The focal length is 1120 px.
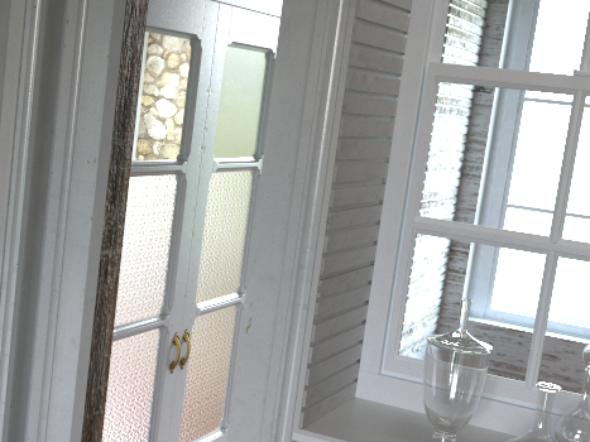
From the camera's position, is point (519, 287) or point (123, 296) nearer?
point (519, 287)

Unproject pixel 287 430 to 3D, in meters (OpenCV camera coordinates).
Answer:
(-0.02, 0.42, 2.23)

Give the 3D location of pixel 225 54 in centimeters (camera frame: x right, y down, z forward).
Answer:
(-20, -48, 327)

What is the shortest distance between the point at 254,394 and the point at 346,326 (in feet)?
0.87

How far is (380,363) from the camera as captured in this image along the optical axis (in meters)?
2.51

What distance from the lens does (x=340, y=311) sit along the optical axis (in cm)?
235

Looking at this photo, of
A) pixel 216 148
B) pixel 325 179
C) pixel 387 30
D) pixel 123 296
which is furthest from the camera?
pixel 216 148

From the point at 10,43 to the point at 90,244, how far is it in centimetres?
45

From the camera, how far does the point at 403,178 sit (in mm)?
2459

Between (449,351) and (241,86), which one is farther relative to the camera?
(241,86)

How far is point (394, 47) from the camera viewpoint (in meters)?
2.37

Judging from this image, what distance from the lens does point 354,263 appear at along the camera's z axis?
7.76 ft

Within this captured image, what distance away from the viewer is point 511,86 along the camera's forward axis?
7.79 feet

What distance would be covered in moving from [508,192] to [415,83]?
0.99 ft

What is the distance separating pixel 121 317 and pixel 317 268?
909 mm

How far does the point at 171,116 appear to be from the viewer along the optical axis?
302 centimetres

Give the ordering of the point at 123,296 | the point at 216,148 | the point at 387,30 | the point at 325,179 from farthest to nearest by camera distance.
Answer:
the point at 216,148, the point at 123,296, the point at 387,30, the point at 325,179

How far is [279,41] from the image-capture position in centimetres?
219

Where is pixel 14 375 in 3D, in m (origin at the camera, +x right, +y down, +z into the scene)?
(-0.61, 0.34, 2.38)

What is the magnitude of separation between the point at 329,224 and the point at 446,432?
0.49 metres

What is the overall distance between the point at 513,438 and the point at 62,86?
1160mm

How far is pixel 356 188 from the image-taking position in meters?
2.30
